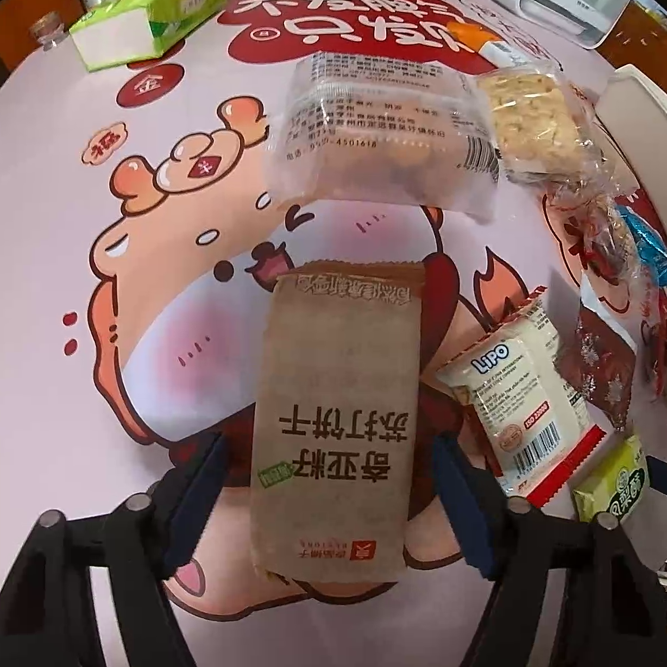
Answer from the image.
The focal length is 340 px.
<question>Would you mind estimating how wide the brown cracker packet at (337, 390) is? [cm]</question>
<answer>5.7 centimeters</answer>
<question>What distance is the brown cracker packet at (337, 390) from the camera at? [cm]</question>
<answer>11.5 centimeters</answer>
